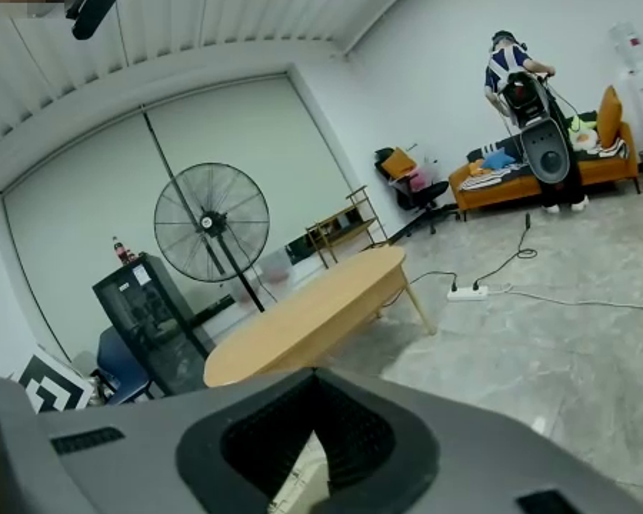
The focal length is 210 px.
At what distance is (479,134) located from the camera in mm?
1904

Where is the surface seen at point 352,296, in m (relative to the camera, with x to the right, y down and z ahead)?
(0.105, 0.134, 0.726)

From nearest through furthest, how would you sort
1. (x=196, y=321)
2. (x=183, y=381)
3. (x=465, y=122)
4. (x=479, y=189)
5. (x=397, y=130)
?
(x=183, y=381), (x=196, y=321), (x=479, y=189), (x=465, y=122), (x=397, y=130)

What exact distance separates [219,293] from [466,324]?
1828 mm

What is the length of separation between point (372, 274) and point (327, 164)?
6.414 ft

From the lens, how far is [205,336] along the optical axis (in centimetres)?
136.6

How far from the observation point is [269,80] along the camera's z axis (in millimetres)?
2133

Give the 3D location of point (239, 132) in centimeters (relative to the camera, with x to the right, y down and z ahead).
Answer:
(-83.0, -128.2, 196.0)

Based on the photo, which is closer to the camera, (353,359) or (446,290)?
(353,359)

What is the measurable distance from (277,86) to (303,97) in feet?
1.106

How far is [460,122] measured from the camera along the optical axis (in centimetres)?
197.8

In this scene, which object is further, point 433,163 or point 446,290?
point 433,163

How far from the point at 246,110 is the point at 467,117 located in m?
2.405

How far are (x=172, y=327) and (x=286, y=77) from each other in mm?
2914

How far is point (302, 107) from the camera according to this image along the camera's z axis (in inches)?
90.83

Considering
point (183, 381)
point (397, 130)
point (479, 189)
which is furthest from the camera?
point (397, 130)

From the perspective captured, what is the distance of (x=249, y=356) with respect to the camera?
0.658m

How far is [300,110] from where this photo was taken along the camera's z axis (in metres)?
2.294

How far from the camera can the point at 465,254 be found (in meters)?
1.451

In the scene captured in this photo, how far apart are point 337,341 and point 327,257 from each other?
143.7 centimetres

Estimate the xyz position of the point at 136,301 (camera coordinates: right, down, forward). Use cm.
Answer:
(-102.3, 24.0, 95.8)

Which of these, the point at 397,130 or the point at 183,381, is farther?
the point at 397,130

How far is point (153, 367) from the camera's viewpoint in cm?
97.3
